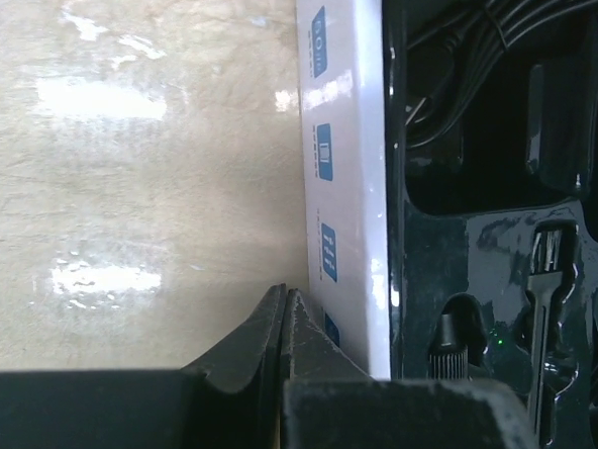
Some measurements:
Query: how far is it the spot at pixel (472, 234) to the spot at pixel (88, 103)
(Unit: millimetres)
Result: About 135 mm.
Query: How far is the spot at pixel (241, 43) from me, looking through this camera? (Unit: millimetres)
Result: About 134 mm.
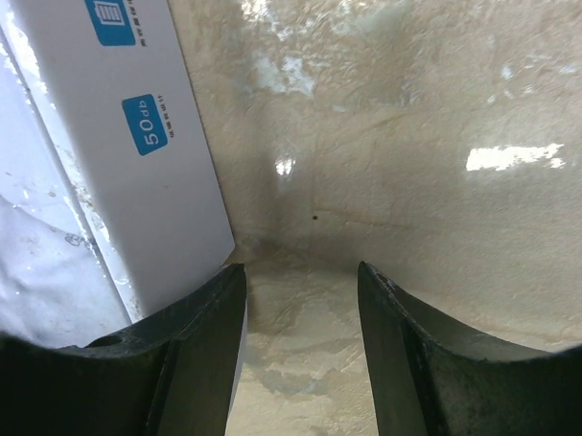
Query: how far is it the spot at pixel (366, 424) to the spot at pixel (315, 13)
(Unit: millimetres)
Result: About 186 mm.
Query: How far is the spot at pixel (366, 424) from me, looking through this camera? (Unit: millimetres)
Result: About 189 mm.
